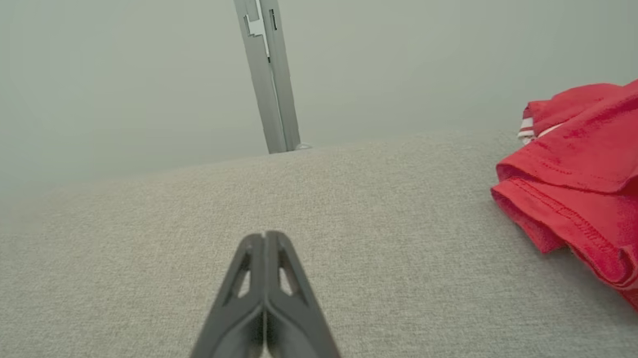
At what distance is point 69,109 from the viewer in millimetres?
802

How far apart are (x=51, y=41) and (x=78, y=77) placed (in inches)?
3.22

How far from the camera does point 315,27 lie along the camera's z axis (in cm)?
75.9

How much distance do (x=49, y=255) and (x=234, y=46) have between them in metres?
0.533

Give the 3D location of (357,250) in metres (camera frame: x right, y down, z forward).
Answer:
(0.028, 0.053, 0.303)

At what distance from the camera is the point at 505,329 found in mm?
234

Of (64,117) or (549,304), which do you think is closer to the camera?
(549,304)

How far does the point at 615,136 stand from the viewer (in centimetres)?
30.9

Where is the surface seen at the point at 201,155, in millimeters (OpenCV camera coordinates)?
(-256, -53, 855)

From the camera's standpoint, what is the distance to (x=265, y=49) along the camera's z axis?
0.768 metres

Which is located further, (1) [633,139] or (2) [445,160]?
(2) [445,160]

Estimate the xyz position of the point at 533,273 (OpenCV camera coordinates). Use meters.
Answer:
(0.131, 0.059, 0.269)

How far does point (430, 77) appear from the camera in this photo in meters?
0.804

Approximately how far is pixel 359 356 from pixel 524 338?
0.088m

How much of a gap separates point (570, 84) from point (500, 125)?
0.418 metres

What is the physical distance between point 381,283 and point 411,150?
218mm

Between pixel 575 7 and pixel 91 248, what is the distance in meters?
0.833

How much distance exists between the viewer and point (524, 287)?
25.9cm

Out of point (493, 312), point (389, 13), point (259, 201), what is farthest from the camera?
point (389, 13)

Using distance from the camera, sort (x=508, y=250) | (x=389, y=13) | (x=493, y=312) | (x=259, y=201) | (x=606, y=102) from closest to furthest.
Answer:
(x=493, y=312)
(x=508, y=250)
(x=606, y=102)
(x=259, y=201)
(x=389, y=13)

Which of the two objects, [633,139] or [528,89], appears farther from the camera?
[528,89]

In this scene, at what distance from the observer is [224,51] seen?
2.509 ft

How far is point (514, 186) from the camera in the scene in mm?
316
